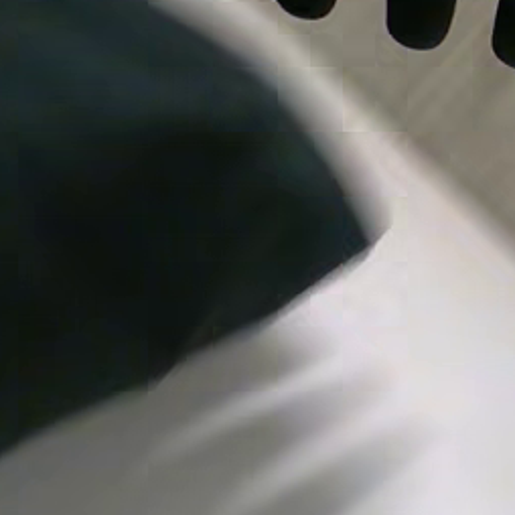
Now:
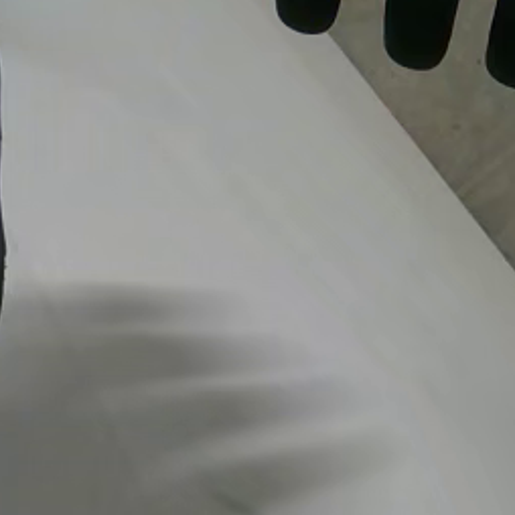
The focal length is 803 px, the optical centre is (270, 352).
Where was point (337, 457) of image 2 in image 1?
out of view
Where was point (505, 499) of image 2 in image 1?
[475, 500]
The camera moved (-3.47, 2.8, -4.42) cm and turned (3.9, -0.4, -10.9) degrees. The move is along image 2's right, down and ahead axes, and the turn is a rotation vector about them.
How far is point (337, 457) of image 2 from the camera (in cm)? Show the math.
Match in image 1: out of view, so can't triangulate
Depth ≈ 26.9 cm
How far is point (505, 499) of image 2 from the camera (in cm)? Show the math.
Match in image 1: (475, 500)
Lens distortion: small
Corrected for the turn = (475, 500) rotated by (-3.9, 0.4, 10.9) degrees = (447, 595)
Parallax in y = 595 - 499 = 96 px
Pixels from centre = 595 - 352 = 243 px
Depth = (focal length · move down - pixels from centre · move ahead) / parallax = (803 · 2.8 - 243 · (-4.42)) / 96 = (2248.4 - (-1074.06)) / 96 = 3322.46 / 96 = 34.6 cm
